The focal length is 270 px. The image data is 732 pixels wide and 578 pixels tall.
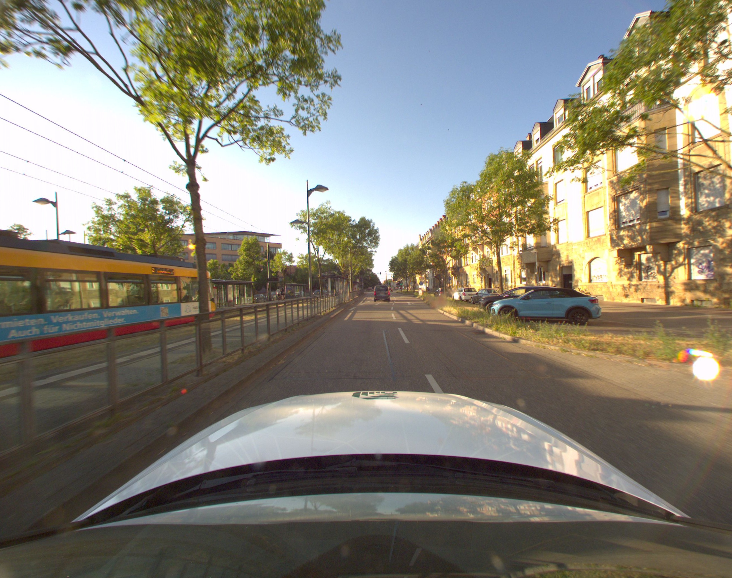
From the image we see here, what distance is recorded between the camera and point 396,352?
6.50m

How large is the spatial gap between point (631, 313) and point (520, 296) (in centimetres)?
651

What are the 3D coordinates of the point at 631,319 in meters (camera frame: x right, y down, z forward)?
(11.69, 1.40, 12.27)

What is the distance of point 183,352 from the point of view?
19.3ft

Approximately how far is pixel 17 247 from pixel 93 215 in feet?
36.5

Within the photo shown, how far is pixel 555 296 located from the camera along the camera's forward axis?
1182 cm

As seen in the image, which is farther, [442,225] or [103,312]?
[442,225]

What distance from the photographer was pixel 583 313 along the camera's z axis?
11.2 m

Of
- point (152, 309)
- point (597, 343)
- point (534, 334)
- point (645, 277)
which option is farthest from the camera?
point (645, 277)

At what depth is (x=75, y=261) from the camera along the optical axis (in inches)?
336

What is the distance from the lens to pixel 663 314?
1286 cm

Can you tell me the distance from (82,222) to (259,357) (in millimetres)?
17345

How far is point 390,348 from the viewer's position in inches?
271

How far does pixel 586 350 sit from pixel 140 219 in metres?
23.3

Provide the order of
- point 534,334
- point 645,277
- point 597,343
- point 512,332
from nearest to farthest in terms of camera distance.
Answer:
1. point 597,343
2. point 534,334
3. point 512,332
4. point 645,277

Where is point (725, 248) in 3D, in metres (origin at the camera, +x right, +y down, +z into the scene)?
(17.17, -1.84, 13.26)

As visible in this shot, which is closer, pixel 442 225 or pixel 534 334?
pixel 534 334

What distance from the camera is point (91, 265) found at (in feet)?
29.6

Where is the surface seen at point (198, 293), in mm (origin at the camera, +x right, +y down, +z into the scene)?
(-3468, 114, 5508)

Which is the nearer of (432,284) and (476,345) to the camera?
(476,345)

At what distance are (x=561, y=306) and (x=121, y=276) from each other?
57.4 ft

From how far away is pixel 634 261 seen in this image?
706 inches

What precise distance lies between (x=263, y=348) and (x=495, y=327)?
7241 mm
